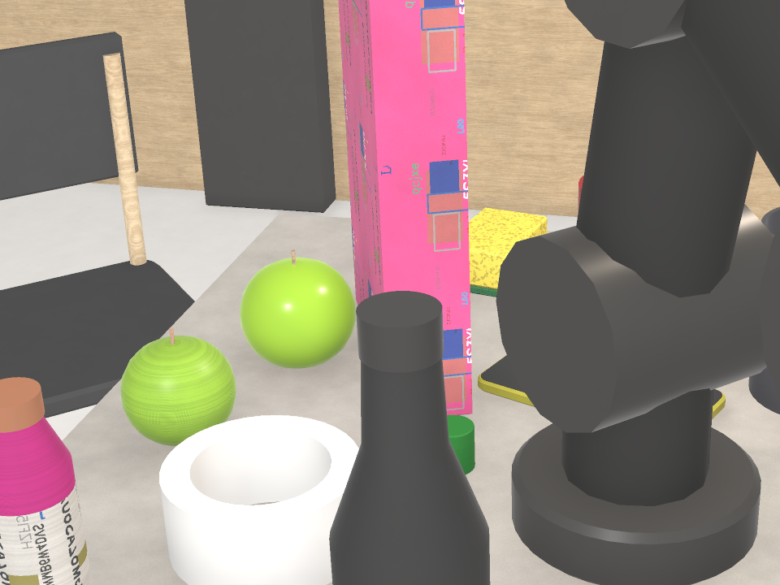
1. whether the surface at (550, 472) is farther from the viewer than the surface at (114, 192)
no
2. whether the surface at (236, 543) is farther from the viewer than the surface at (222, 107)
no
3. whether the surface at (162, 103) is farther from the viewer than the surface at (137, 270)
yes
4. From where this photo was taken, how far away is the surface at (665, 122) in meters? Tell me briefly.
The estimated depth of the surface at (665, 122) from the camera is 0.60 m.
